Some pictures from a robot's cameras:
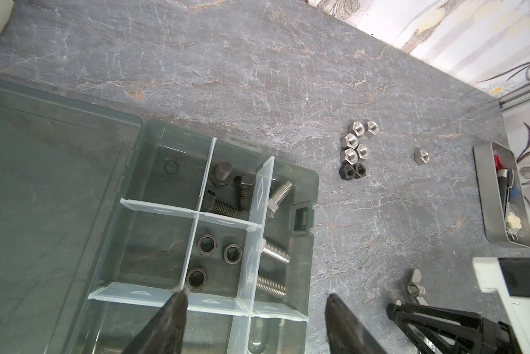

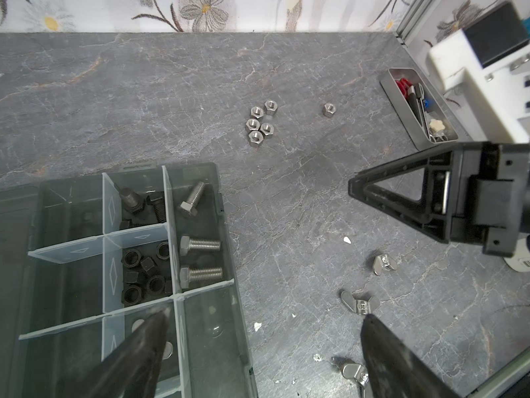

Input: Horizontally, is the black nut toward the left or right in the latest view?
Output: left
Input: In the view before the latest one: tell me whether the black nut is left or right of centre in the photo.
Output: right
